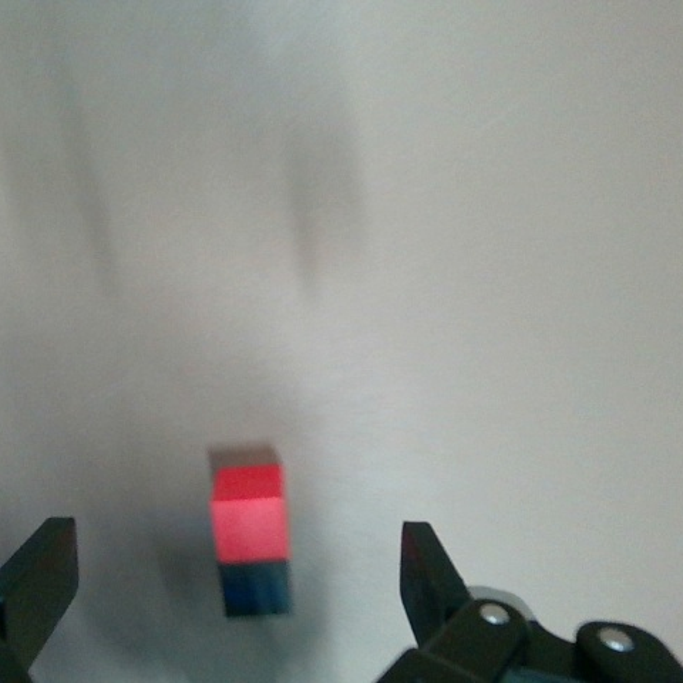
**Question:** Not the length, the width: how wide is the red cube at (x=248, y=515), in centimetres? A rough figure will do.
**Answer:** 3

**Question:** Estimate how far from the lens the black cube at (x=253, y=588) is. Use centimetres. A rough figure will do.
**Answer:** 26

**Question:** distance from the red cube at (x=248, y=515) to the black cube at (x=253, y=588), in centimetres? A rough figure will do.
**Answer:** 4

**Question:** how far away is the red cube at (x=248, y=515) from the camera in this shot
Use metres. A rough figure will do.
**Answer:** 0.25

